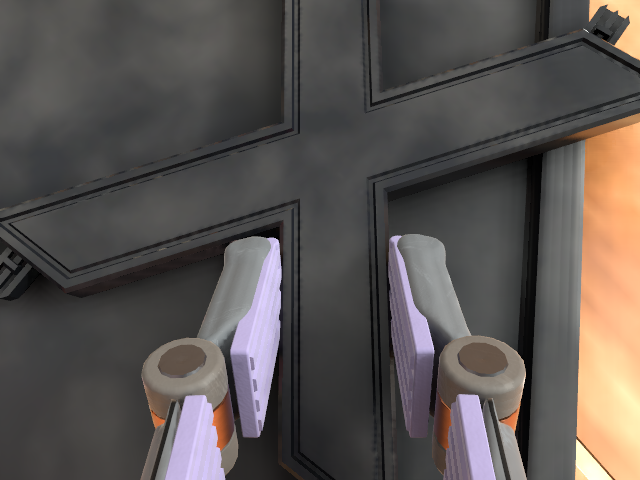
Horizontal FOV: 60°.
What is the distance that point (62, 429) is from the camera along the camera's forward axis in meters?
0.151

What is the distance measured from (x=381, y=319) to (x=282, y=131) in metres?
0.058

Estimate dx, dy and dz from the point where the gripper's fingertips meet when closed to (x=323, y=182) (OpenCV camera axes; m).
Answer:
(-0.003, -0.032, 0.015)

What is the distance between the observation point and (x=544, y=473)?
0.141m

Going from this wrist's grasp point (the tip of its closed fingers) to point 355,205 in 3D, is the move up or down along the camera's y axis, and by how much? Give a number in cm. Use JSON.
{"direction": "up", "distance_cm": 2.6}

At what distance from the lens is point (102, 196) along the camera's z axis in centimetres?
15.3

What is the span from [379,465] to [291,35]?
4.67 inches

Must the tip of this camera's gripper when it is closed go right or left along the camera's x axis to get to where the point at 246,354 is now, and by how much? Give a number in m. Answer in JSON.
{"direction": "left", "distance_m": 0.017}

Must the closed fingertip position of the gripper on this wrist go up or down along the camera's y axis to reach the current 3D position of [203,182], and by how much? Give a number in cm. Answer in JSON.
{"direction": "up", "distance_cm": 3.2}

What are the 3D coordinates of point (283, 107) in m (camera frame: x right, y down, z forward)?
(-0.010, -0.037, 0.157)

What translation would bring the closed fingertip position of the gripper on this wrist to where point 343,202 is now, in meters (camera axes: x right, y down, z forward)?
(0.003, -0.027, 0.014)

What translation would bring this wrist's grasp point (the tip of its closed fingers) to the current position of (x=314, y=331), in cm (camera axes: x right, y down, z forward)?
(-0.5, 0.6, 0.6)

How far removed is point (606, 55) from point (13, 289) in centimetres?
17.5

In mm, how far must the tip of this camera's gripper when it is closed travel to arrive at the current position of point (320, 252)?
18

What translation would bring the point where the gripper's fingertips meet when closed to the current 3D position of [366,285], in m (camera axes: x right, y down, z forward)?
(0.008, -0.005, 0.008)

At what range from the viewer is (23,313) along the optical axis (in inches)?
6.24

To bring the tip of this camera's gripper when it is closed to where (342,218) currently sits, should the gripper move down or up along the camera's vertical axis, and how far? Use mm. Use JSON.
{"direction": "up", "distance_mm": 22}

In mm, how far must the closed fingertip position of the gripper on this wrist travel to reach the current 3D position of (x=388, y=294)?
16

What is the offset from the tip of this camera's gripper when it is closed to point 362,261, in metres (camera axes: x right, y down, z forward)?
(0.008, -0.011, 0.010)

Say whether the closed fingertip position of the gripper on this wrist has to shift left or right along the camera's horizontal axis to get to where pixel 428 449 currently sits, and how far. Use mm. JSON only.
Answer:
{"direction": "right", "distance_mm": 26}
